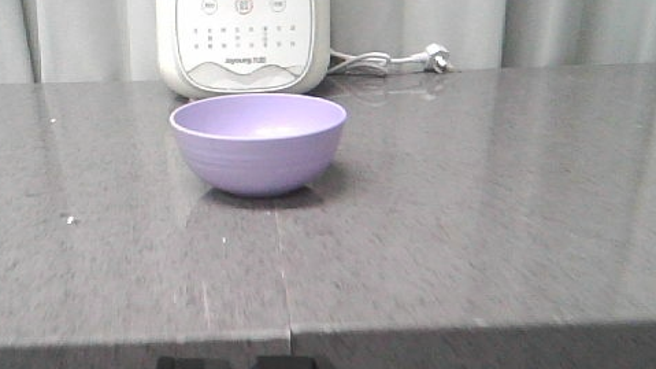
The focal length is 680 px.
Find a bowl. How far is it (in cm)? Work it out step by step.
Pixel: (256, 144)
Edge pixels: (178, 145), (337, 145)
Apparent span = 337 − 178 = 159 px
Actual span ≈ 11.5 cm
Distance = focal length × actual span ÷ apparent span = 680 × 11.5 ÷ 159 = 49.2 cm
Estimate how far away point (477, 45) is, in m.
0.929
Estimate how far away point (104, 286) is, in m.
0.395
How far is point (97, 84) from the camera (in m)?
0.917
